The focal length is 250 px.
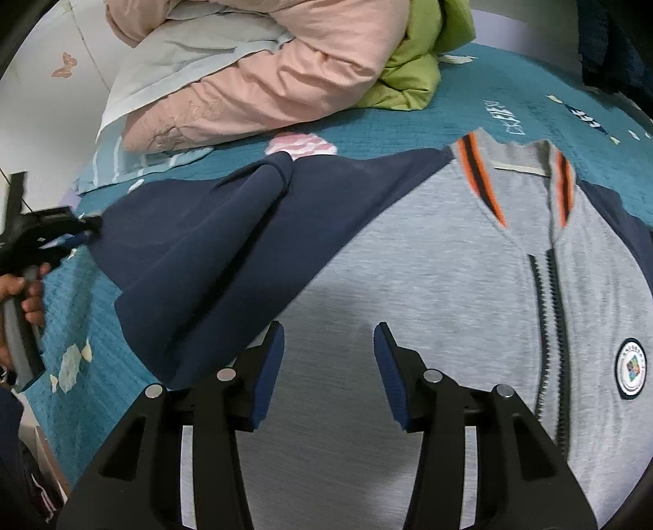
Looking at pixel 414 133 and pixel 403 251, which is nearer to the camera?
pixel 403 251

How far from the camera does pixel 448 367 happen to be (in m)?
0.118

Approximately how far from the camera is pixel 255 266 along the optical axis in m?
0.159

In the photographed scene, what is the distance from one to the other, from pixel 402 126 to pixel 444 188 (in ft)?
0.366

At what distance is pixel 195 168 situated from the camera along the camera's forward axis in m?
0.290

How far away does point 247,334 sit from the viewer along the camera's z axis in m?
0.145

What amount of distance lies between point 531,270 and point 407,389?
0.136 metres

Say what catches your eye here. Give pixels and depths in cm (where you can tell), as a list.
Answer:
- pink quilt (286,69): 19.6 cm
- grey zip jacket (408,294): 14.6 cm
- zipper (562,326)
- teal bedspread (482,106): 25.0 cm
- green cushion (416,61): 24.1 cm

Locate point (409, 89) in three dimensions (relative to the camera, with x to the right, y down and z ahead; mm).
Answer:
(104, -222, 250)

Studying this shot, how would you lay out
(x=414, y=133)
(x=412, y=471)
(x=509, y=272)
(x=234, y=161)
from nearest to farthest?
(x=412, y=471)
(x=509, y=272)
(x=414, y=133)
(x=234, y=161)

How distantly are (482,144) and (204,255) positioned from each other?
238 mm

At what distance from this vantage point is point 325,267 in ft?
0.553

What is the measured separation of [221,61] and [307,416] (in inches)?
14.38

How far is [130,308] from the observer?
3.99 inches

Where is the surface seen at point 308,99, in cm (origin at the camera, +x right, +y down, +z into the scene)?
(-1.8, -16.9, 21.7)

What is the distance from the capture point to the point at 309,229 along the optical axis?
178 millimetres

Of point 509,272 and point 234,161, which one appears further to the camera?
point 234,161

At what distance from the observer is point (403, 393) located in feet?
0.226
